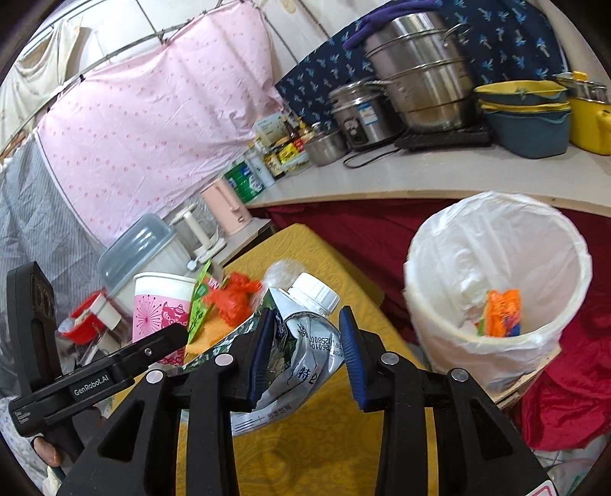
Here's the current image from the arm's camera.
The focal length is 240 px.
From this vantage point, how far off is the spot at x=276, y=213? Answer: The range from the camera to the spot at x=276, y=213 is 97.3cm.
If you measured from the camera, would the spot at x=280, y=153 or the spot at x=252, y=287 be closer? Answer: Of the spot at x=280, y=153 and the spot at x=252, y=287, the lower depth value goes to the spot at x=252, y=287.
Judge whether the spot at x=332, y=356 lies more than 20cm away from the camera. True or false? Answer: false
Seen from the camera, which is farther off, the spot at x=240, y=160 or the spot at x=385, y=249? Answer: Comparing the spot at x=385, y=249 and the spot at x=240, y=160, the more distant object is the spot at x=240, y=160.
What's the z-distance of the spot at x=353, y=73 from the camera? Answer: From the lens, the spot at x=353, y=73 is about 79.6cm away.
